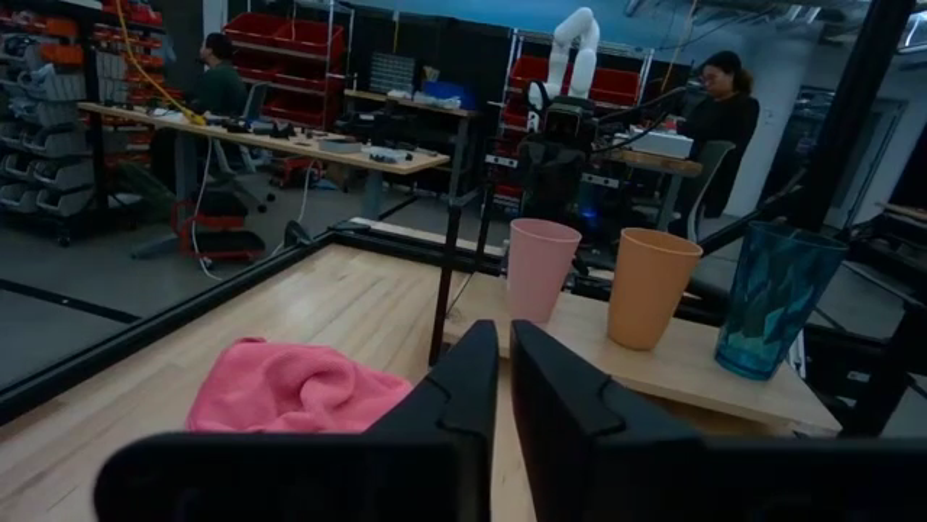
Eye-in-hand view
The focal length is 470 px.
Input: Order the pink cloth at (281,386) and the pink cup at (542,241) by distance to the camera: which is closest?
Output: The pink cloth, I think.
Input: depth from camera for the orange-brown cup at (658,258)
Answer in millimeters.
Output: It's roughly 478 mm from the lens.
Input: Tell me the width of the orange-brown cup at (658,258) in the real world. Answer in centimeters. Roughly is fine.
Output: Best guess: 7 cm.
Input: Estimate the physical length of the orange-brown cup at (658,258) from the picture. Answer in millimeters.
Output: It's 137 mm long.
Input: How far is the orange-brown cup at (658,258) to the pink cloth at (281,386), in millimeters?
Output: Somewhere around 379 mm.
